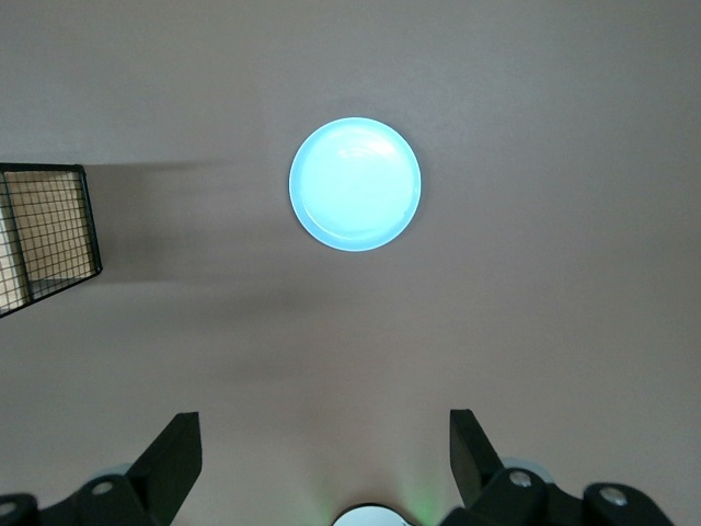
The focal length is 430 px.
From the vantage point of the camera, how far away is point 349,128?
592 mm

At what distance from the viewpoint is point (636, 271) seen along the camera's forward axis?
0.653m

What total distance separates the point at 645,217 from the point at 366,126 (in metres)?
0.442

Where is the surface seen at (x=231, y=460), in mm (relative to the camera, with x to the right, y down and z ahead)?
(-206, 332, 713)

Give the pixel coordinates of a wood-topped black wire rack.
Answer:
[38, 235]

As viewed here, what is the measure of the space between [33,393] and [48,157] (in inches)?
14.94

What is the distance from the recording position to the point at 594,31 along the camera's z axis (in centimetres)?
57.4

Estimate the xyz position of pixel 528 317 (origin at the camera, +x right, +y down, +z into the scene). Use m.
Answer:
(0.276, 0.083, 0.666)

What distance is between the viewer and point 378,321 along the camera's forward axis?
66.2cm

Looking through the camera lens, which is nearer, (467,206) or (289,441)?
(467,206)

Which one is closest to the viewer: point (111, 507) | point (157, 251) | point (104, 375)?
point (111, 507)

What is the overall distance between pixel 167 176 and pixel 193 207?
5.6 centimetres

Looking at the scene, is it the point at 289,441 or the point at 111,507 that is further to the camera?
the point at 289,441

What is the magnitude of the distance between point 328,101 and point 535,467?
26.99 inches

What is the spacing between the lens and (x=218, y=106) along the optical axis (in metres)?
0.586

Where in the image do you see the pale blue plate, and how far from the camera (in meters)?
(355, 183), 0.612 meters

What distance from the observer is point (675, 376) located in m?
0.695

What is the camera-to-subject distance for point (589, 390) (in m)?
0.697

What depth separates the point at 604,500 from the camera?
9.4cm
